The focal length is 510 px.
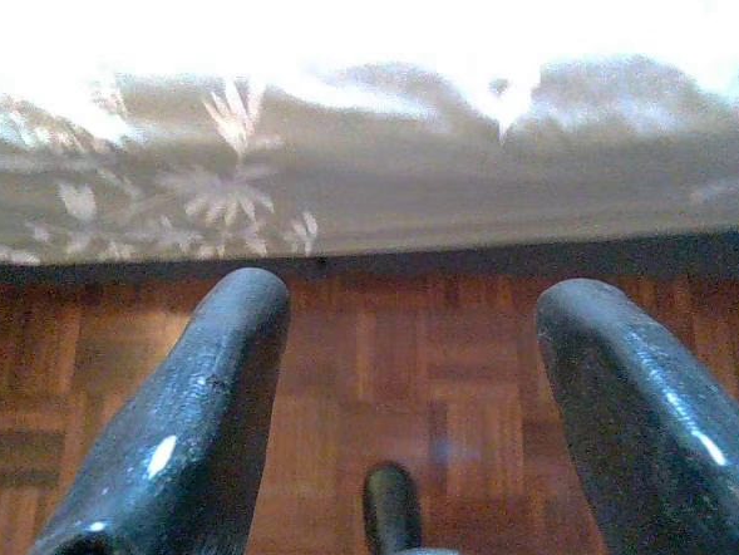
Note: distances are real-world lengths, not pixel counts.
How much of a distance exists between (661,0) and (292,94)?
0.826ft

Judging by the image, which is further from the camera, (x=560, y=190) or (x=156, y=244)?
(x=156, y=244)

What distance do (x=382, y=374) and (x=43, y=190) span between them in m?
0.465

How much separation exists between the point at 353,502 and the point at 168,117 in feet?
1.782

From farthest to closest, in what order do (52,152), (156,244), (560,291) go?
(156,244)
(52,152)
(560,291)

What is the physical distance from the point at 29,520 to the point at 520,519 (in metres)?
0.677

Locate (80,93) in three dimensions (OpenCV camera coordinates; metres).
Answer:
(-0.202, -0.129, 0.351)

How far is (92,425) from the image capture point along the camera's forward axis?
73.4 centimetres

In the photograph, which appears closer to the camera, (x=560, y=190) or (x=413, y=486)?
(x=560, y=190)

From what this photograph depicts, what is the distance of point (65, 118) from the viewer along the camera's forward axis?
1.182 ft

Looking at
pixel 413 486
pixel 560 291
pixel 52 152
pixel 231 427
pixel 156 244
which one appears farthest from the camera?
pixel 413 486

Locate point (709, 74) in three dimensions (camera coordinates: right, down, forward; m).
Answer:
(0.226, -0.135, 0.326)

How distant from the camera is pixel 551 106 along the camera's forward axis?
340mm

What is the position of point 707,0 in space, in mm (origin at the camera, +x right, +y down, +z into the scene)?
(221, -181, 320)

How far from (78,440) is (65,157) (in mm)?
509

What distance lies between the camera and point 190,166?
39.7cm

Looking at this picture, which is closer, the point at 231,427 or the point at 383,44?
the point at 231,427

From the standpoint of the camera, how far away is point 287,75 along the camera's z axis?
33.8 cm

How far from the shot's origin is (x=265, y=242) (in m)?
0.523

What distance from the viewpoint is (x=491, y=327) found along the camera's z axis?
28.46 inches

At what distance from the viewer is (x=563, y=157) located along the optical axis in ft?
1.223

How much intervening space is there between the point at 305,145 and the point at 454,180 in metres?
0.122

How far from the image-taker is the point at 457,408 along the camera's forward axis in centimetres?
70.0
